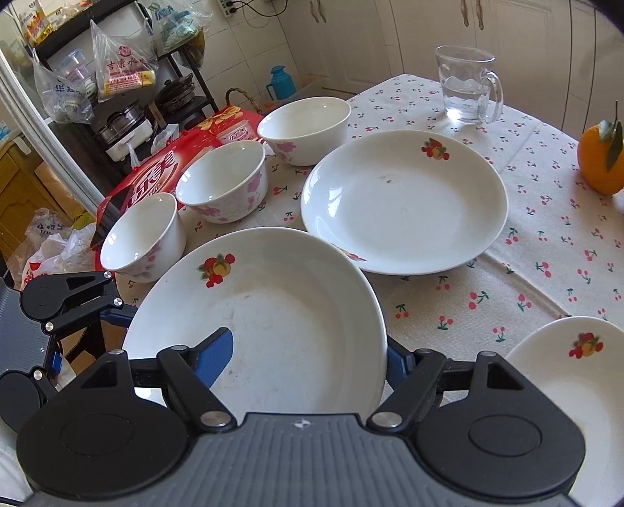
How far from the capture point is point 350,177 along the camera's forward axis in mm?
282

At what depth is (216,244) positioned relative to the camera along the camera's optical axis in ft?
0.599

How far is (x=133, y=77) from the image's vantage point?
82.4 centimetres

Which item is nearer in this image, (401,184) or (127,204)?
(401,184)

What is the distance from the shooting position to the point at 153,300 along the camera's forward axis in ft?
0.569

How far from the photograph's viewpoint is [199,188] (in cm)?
31.9

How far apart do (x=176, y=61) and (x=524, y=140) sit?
1.589 metres

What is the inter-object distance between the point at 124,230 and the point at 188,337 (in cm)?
20.9

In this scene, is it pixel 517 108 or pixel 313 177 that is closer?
pixel 313 177

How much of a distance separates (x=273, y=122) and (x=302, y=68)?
164.4 cm

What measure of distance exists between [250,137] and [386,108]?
246 mm

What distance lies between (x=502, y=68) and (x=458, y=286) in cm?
103.3

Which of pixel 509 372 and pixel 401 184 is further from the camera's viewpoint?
pixel 401 184

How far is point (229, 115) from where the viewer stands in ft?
1.906

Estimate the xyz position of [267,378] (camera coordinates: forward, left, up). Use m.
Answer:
(0.147, 0.019, -0.059)

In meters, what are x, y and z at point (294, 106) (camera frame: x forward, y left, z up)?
(0.336, 0.011, 0.210)

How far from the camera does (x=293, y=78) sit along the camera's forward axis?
62.79 inches

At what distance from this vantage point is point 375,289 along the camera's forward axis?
21.8 cm

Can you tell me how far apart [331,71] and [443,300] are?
1674 mm

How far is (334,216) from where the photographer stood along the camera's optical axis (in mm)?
260

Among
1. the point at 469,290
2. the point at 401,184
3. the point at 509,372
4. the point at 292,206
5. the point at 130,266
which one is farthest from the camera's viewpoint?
the point at 292,206

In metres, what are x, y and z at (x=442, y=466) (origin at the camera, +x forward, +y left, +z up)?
(0.040, -0.026, -0.036)

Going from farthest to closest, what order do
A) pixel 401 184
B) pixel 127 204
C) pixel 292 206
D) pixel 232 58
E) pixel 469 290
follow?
pixel 232 58
pixel 127 204
pixel 292 206
pixel 401 184
pixel 469 290
